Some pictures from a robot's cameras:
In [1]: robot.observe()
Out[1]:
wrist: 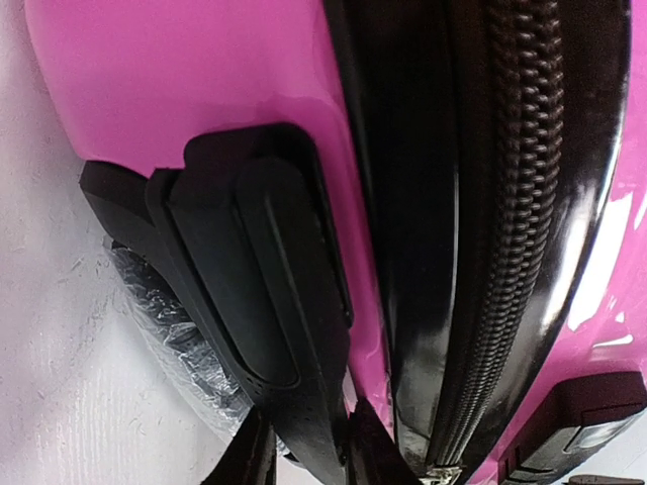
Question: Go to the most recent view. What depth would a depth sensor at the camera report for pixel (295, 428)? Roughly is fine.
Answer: 7 cm

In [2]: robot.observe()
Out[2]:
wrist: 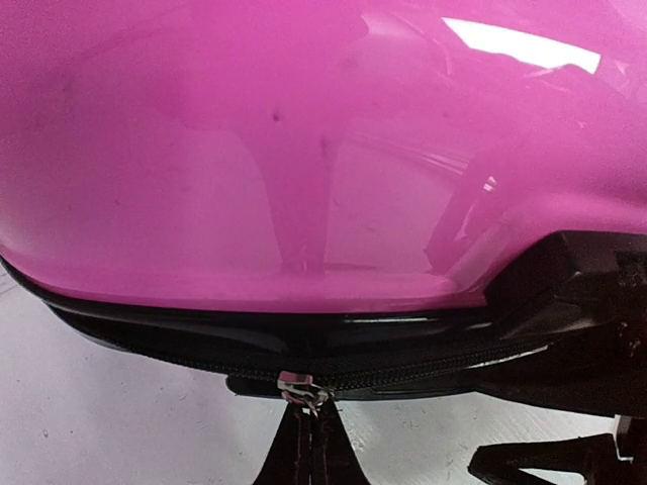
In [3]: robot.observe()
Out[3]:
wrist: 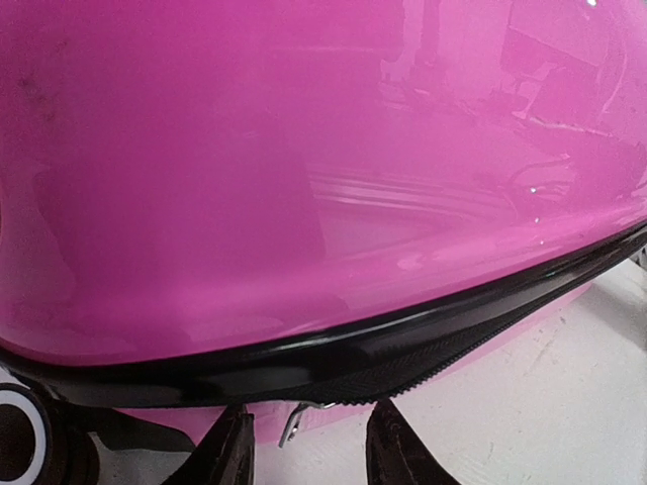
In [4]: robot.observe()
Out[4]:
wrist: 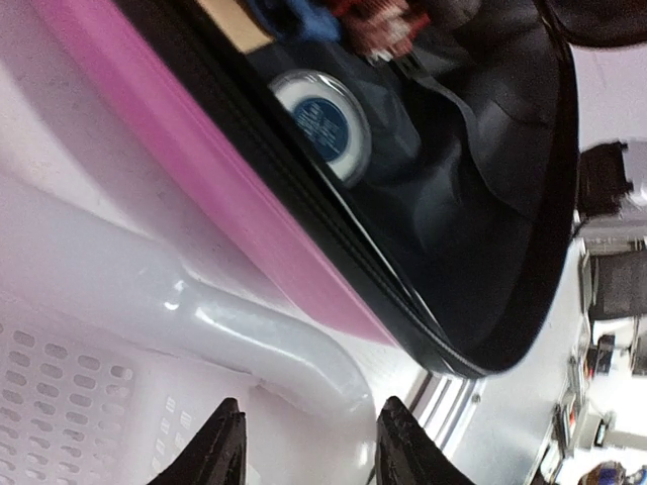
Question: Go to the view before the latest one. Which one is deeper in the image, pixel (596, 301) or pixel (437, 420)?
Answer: pixel (596, 301)

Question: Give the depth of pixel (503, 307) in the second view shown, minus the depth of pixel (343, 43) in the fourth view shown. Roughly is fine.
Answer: -11 cm

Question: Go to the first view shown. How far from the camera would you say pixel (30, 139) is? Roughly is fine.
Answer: 8 cm

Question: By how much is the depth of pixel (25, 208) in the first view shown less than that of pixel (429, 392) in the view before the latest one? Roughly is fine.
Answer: 10 cm

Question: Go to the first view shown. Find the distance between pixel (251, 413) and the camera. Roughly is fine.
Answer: 8 cm

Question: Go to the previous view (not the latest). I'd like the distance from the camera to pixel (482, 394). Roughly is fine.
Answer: 19 cm

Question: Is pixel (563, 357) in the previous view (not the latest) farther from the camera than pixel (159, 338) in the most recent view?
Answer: yes

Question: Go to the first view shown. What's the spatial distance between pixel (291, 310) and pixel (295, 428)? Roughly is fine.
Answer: 4 cm

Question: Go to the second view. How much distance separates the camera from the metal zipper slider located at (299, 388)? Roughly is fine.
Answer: 8 cm

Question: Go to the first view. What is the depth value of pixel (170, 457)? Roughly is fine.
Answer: 14 cm

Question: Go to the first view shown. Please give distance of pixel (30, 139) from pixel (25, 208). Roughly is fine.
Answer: 2 cm

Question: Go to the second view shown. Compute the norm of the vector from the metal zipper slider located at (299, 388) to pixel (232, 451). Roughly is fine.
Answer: 13 cm

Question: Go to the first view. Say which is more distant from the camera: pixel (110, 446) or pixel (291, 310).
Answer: pixel (110, 446)

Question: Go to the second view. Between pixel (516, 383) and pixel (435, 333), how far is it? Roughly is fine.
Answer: 5 cm

